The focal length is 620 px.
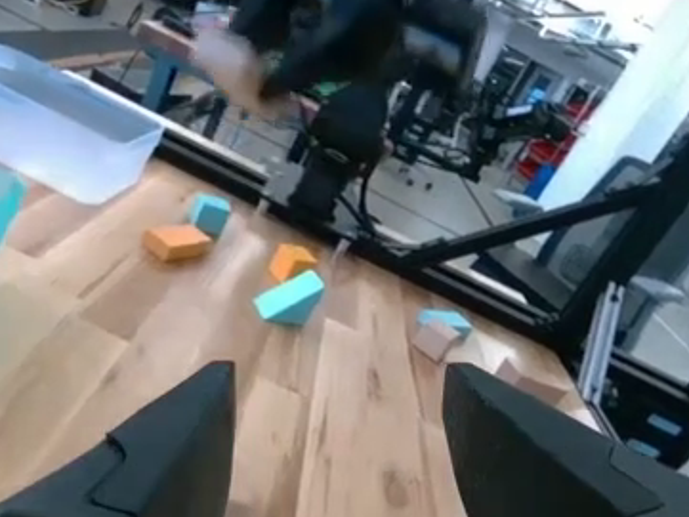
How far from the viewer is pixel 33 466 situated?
275mm

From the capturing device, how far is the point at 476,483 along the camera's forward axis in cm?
9.2

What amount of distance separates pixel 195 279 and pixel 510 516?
453 mm

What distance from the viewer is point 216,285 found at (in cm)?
52.2

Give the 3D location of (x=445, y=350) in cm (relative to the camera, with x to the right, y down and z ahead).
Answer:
(9.6, 8.8, 60.1)

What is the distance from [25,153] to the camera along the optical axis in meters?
0.520

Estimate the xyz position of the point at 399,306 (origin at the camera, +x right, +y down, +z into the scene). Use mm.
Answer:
(59, 52, 679)

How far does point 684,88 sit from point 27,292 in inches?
156.37

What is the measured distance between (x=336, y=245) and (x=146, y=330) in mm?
363

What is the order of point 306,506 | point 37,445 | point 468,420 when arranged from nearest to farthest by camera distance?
point 468,420 → point 37,445 → point 306,506

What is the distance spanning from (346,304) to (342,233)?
14.7cm

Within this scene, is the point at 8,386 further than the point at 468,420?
Yes

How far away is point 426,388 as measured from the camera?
1.778 feet

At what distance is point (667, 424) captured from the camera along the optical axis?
0.825 m

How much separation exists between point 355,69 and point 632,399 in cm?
66.0

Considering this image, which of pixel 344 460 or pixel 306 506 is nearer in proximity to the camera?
pixel 306 506

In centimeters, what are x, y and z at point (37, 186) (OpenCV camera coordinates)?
(-26.6, -6.3, 51.7)

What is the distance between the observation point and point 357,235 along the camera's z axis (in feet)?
2.460

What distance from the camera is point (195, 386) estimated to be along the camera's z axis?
0.300 feet

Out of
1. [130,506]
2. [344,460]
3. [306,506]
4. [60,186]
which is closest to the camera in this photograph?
[130,506]

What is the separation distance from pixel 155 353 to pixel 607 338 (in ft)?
1.848

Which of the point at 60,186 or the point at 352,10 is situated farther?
the point at 60,186

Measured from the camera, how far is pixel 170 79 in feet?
5.727
